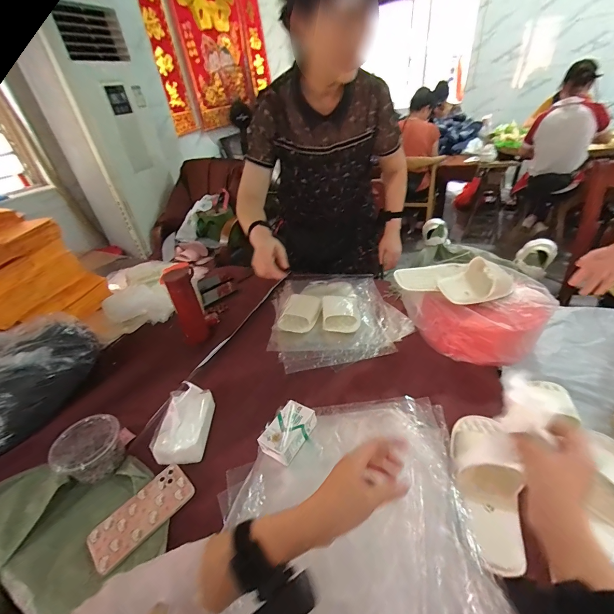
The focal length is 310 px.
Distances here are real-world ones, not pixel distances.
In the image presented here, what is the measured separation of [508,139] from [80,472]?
9.057 feet

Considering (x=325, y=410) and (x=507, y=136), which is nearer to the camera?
(x=325, y=410)

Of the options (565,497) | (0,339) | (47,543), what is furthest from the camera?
(0,339)

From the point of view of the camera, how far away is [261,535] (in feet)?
1.024

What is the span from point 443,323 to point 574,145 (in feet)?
5.687

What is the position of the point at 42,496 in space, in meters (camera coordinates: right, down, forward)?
(-0.447, 0.320, 0.519)

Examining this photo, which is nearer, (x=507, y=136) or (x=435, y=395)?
(x=435, y=395)

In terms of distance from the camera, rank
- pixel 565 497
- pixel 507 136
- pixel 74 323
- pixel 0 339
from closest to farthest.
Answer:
pixel 565 497, pixel 0 339, pixel 74 323, pixel 507 136

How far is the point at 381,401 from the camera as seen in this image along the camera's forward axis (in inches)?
23.83

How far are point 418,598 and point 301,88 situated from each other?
1011mm

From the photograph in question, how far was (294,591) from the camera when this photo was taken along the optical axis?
301mm

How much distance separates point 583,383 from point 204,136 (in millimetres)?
2754

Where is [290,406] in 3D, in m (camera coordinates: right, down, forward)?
(-0.034, 0.203, 0.626)

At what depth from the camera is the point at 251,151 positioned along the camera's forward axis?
845 mm

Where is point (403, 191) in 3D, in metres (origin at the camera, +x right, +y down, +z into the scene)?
(0.328, -0.394, 1.041)

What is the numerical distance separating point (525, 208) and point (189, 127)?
2447 mm

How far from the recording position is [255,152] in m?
0.842

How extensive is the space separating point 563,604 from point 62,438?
2.407ft

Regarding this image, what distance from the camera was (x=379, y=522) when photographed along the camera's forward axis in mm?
448

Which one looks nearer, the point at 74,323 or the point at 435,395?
the point at 435,395

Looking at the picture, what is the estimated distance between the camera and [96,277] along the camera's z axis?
996 millimetres

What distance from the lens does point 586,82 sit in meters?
1.571

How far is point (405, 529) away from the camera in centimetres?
42.9
